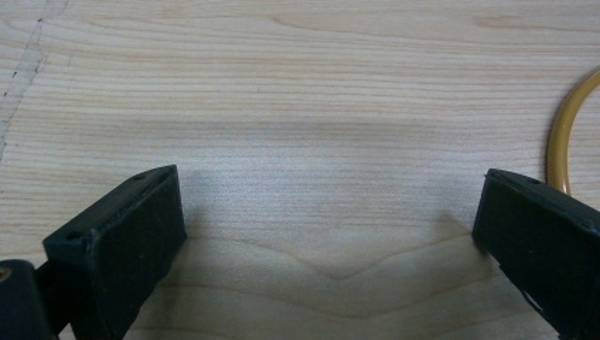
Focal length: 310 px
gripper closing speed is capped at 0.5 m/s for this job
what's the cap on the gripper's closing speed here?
the closing speed is capped at 0.5 m/s.

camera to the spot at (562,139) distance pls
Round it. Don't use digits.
Six inches

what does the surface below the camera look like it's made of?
light wood or wood-look laminate

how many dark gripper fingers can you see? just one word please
two

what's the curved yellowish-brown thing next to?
it's next to the gripper finger on the right.

